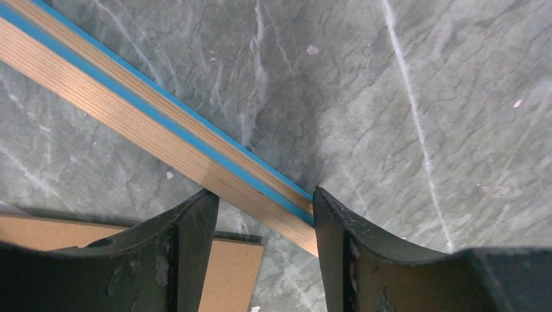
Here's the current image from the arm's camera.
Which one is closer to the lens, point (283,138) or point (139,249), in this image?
That's point (139,249).

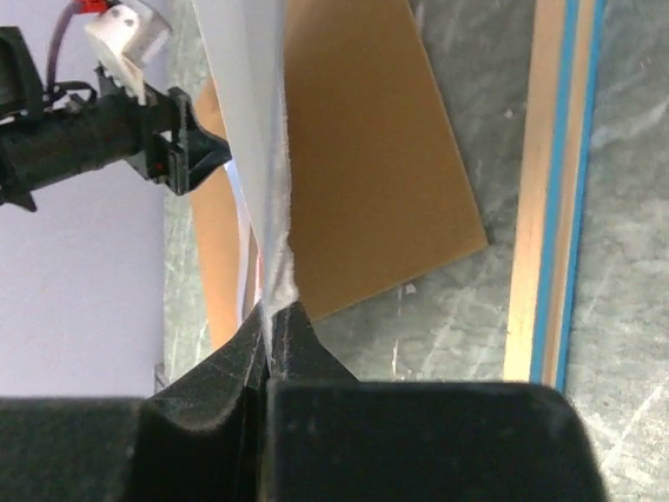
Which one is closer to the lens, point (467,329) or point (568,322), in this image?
That's point (568,322).

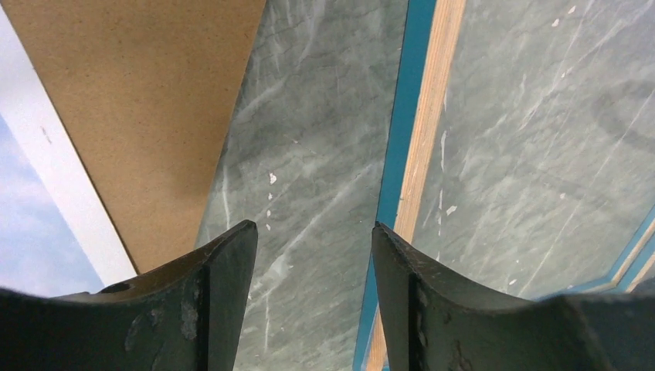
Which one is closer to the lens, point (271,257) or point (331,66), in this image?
That's point (331,66).

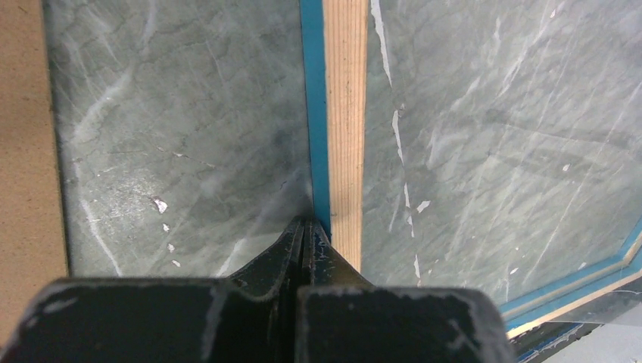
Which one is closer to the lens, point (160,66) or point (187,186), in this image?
That's point (160,66).

